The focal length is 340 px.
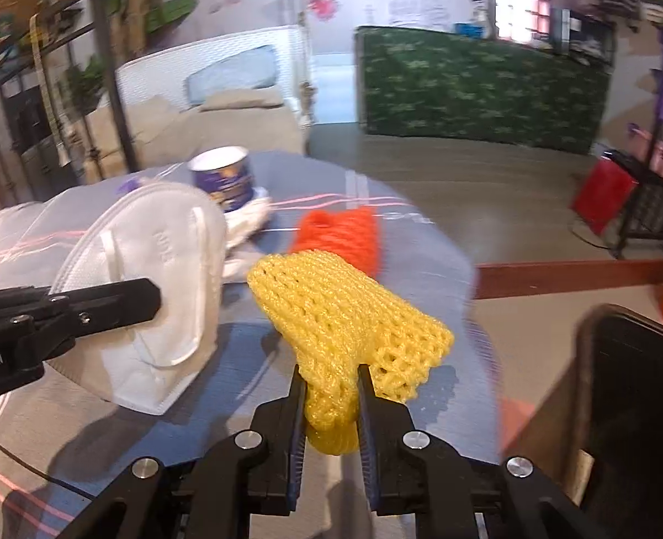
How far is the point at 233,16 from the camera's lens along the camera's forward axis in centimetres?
185.1

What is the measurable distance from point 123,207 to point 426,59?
7.055 ft

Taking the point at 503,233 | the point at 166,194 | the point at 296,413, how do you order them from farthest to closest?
the point at 503,233
the point at 166,194
the point at 296,413

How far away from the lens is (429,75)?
1800 mm

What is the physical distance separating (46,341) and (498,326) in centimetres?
115.5

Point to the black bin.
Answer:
(646, 444)

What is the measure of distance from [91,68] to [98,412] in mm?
2636

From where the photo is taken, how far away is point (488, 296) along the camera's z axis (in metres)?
1.118

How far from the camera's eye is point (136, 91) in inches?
58.77

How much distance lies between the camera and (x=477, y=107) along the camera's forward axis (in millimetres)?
1885

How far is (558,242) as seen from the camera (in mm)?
1131

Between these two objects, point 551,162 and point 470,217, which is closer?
point 470,217

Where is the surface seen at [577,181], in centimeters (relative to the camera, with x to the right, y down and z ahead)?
(145.0, -54.9, 158.4)

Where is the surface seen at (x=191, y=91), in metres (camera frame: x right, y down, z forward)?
(-0.727, -0.944, 1.507)

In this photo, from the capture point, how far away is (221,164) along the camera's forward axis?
13.04 inches

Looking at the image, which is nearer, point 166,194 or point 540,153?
point 166,194

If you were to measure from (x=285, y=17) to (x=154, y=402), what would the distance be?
8.358 feet

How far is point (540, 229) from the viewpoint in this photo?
120.4 centimetres
